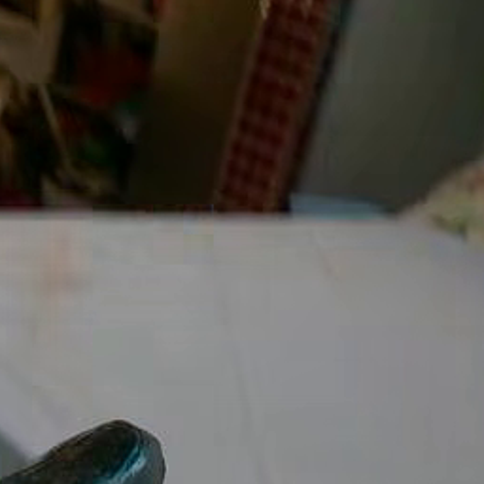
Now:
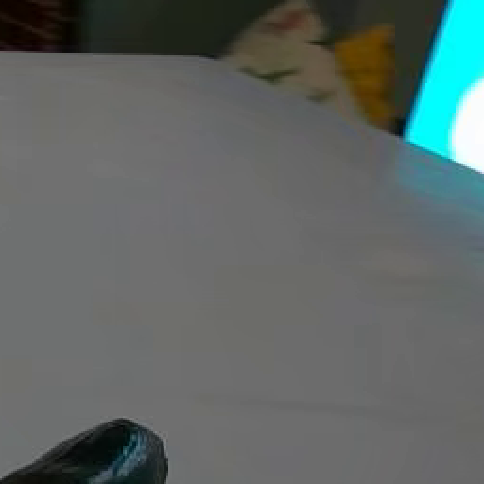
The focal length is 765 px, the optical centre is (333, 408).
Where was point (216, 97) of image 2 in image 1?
[433, 262]
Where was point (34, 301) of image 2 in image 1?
[367, 432]
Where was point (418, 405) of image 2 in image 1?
out of view
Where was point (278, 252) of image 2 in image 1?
out of view
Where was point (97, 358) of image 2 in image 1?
[412, 474]
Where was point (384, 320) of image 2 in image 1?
out of view
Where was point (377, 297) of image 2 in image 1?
out of view
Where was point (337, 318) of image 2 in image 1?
out of view
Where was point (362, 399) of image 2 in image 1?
out of view
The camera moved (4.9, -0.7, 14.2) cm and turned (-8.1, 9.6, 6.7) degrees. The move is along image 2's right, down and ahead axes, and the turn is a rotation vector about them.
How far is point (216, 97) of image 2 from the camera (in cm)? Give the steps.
In image 1: (433, 262)
Lens distortion: small
Corrected for the turn = (433, 262) rotated by (8.1, -9.6, -6.7) degrees = (281, 144)
Parallax in x = 281 - 216 = 65 px
Pixels from centre = 281 - 333 = -52 px
Depth = (focal length × move right - pixels from centre × move ahead) / parallax = (765 × 4.9 - (-52) × 14.2) / 65 = (3748.5 - (-738.4)) / 65 = 4486.9 / 65 = 69.0 cm
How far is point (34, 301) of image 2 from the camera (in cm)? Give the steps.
In image 1: (367, 432)
Lens distortion: small
Corrected for the turn = (367, 432) rotated by (8.1, -9.6, -6.7) degrees = (234, 327)
Parallax in x = 234 - 34 = 200 px
Pixels from centre = 234 - 333 = -99 px
Depth = (focal length × move right - pixels from centre × move ahead) / parallax = (765 × 4.9 - (-99) × 14.2) / 200 = (3748.5 - (-1405.8)) / 200 = 5154.3 / 200 = 25.8 cm
